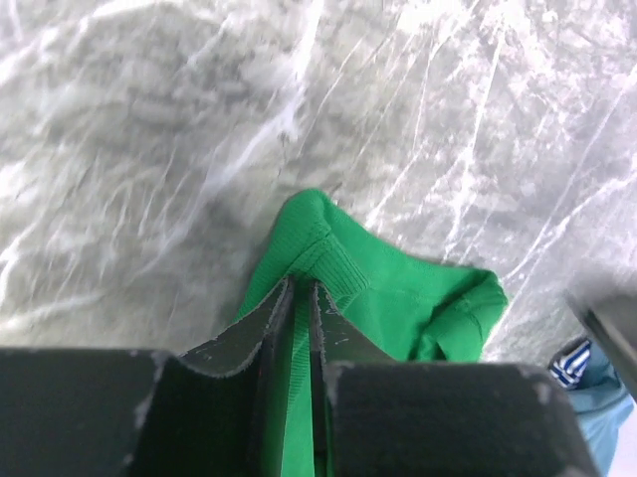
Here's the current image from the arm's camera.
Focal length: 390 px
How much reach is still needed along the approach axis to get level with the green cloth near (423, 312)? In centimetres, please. 3.3 centimetres
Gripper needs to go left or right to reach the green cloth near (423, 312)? right
